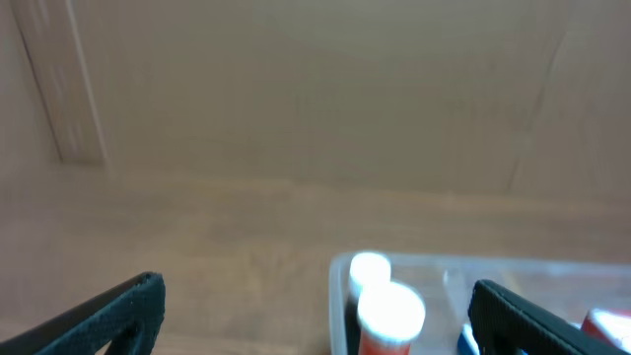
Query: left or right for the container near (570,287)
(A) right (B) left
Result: A
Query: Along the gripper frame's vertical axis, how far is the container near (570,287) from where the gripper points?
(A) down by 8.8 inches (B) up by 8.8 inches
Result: A
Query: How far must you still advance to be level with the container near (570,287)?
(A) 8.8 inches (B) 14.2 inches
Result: A
